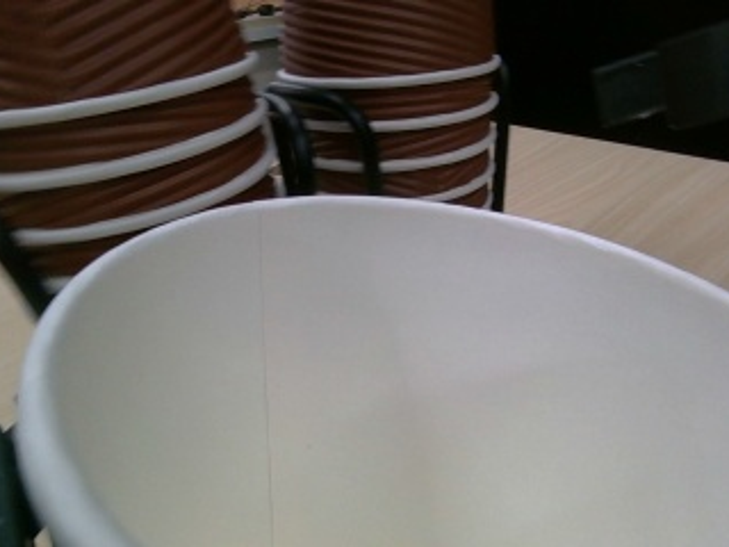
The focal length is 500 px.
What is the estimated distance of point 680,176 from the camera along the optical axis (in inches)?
16.03

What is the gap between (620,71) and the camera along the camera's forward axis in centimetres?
19.4

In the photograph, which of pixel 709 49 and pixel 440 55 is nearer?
pixel 709 49

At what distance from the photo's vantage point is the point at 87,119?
0.110m

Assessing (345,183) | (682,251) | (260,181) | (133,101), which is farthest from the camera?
(682,251)

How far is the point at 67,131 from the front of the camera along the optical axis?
11.0 centimetres

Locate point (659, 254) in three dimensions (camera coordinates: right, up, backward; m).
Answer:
(0.184, 0.012, -0.307)

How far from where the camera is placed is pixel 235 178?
0.138 metres

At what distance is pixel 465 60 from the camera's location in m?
0.173

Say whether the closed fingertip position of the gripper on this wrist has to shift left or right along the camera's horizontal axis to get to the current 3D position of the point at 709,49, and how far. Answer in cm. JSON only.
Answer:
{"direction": "right", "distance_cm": 7.8}

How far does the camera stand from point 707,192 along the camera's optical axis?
1.238ft

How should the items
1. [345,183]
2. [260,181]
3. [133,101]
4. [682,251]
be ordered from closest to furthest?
[133,101], [260,181], [345,183], [682,251]

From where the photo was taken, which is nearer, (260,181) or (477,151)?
(260,181)

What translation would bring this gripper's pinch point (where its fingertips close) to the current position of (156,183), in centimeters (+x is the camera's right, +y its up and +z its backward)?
(-6.2, 3.0, -1.0)

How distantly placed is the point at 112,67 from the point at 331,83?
7.8cm

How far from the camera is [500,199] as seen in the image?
0.748 ft

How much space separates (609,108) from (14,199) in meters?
0.209

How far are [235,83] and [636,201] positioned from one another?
33.8 cm

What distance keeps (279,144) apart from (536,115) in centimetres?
113.1

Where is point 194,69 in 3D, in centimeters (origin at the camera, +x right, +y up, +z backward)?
(-4.1, 5.0, -12.0)

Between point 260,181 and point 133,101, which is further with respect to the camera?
point 260,181

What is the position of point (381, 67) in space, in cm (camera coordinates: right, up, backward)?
(0.6, 6.9, -16.5)

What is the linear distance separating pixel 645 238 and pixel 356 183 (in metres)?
0.235

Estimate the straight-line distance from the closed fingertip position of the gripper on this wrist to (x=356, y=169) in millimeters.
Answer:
82

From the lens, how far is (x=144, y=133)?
0.384 feet
